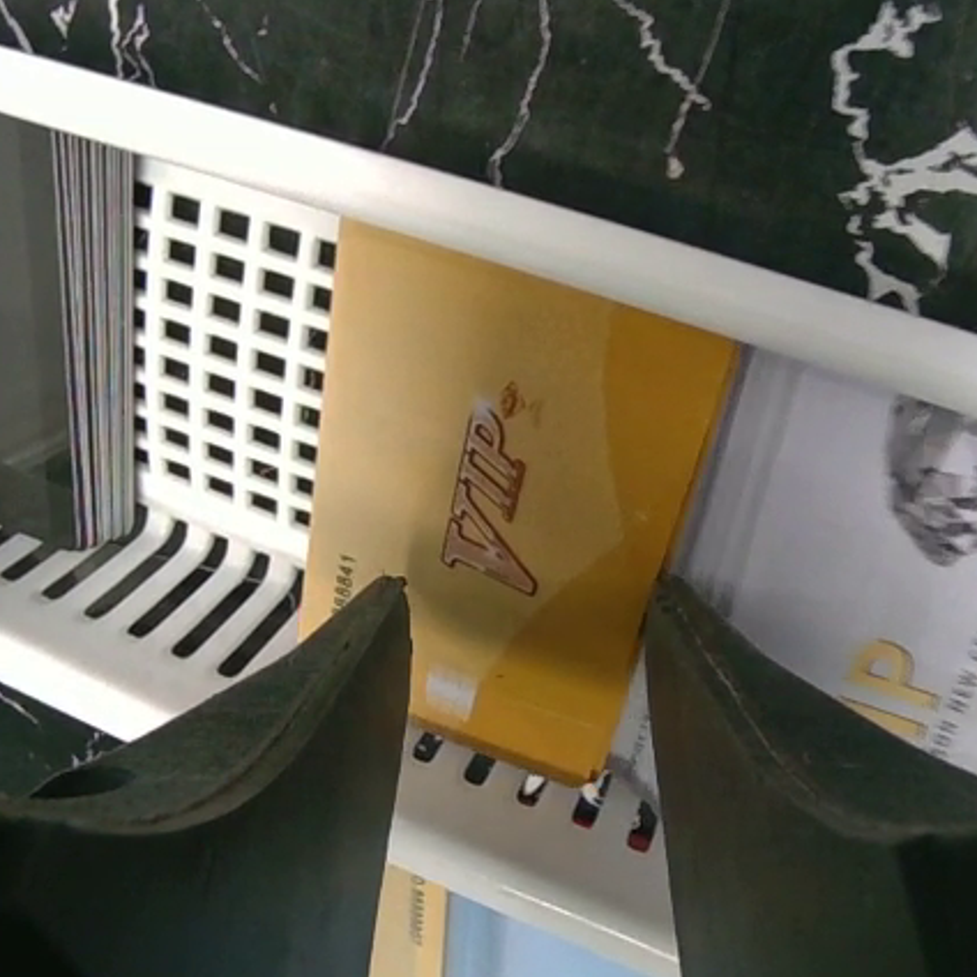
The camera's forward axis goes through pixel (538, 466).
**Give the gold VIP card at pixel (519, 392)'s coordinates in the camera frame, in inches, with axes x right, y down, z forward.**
(-0.1, -0.4, 5.4)

